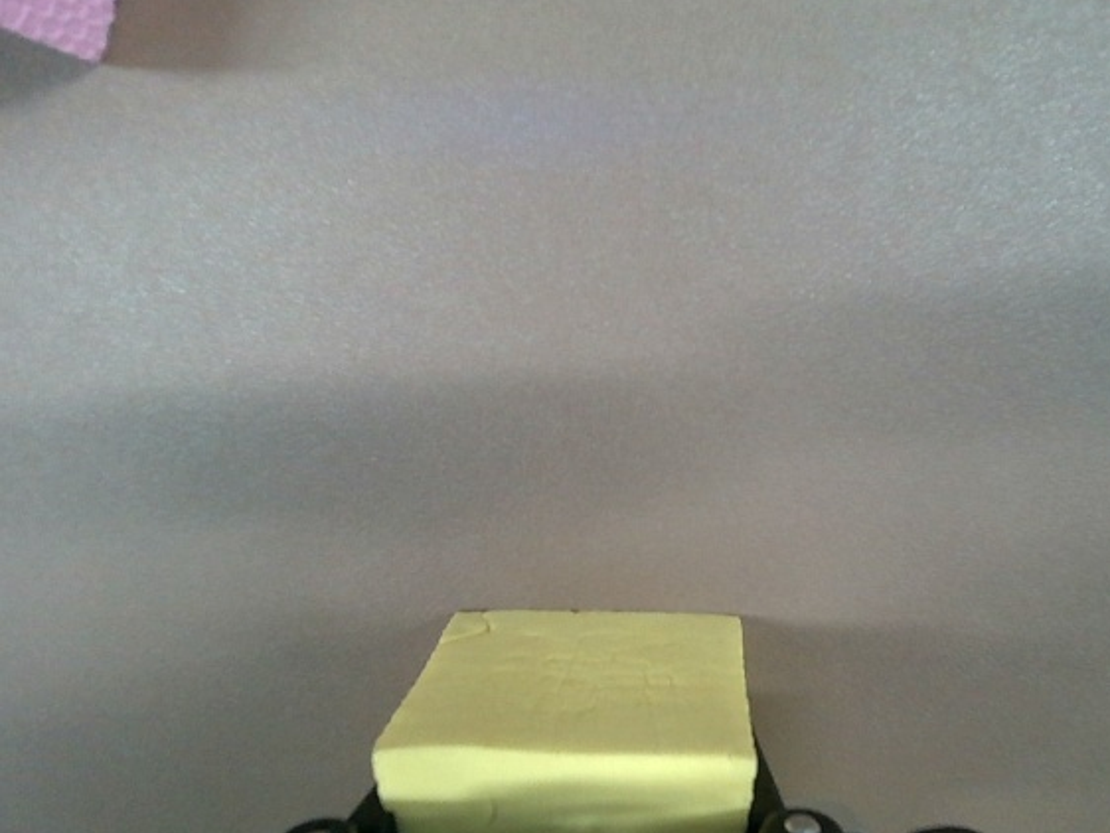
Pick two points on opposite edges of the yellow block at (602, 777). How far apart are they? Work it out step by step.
Actual size ≈ 5.7 cm
Endpoints: (376, 777), (753, 777)
Apparent size = 753 − 376 = 377 px
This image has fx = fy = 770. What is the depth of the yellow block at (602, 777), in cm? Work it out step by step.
Distance = focal length × actual size / apparent size = 770 × 5.7 / 377 = 11.6 cm
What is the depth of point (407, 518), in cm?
17.0
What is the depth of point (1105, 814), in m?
0.174
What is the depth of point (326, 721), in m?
0.183
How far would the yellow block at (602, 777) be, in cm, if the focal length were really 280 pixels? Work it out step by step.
Distance = focal length × actual size / apparent size = 280 × 5.7 / 377 = 4.2 cm
